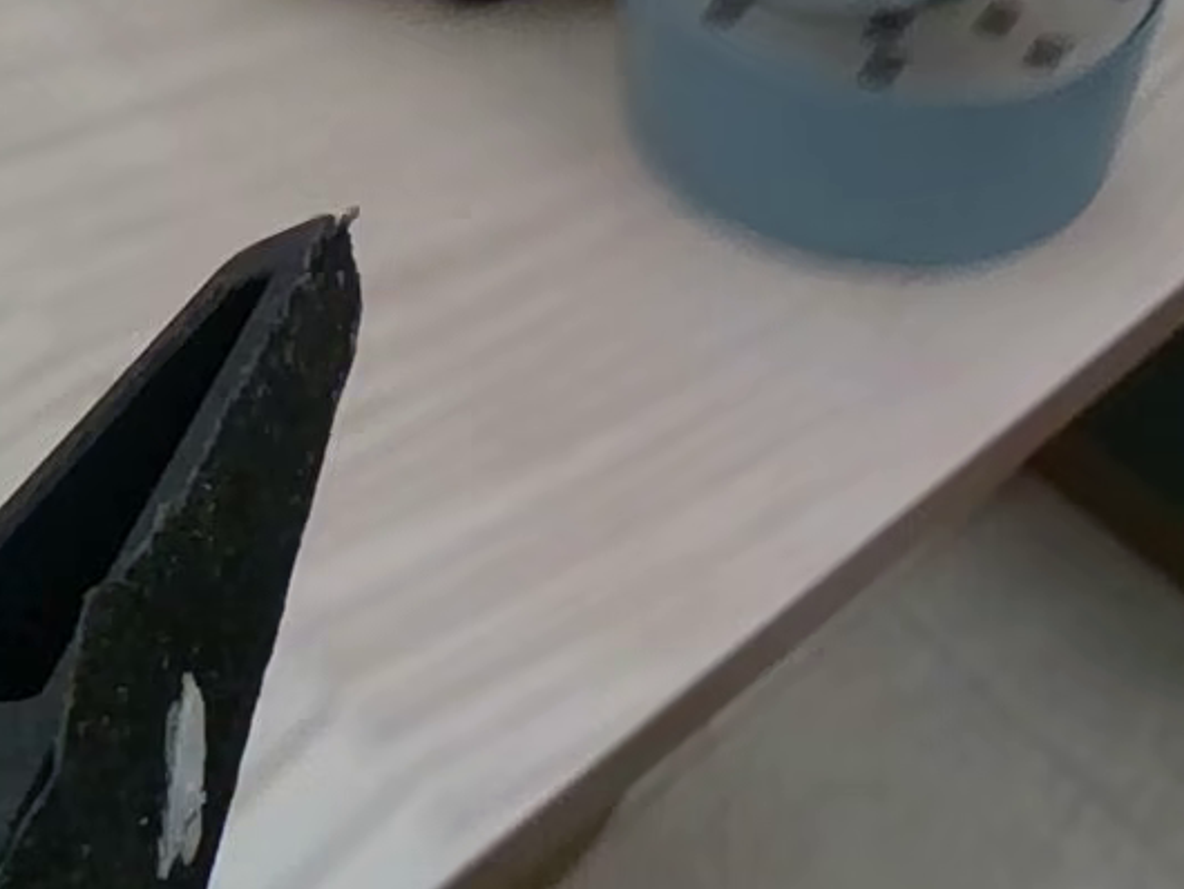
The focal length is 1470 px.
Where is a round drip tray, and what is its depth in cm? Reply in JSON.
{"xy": [892, 132], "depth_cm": 28.8}
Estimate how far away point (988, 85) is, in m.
0.290
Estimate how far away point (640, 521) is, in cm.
26.9
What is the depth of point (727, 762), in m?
0.982
